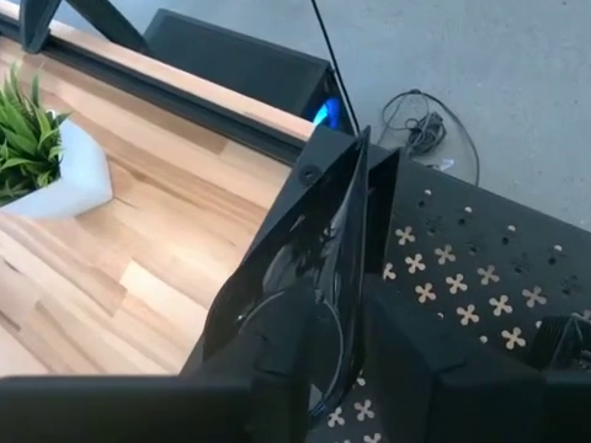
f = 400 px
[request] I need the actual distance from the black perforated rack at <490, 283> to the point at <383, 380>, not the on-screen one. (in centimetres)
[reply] Approximately 7.0 cm.
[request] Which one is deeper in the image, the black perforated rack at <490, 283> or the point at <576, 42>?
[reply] The point at <576, 42>.
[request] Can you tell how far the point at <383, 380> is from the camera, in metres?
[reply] Approximately 0.089 m.
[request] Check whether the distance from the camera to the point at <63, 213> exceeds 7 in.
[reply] Yep.
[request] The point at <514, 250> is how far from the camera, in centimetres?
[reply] Approximately 13.8 cm.
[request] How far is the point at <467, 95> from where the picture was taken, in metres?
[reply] Approximately 1.111 m.
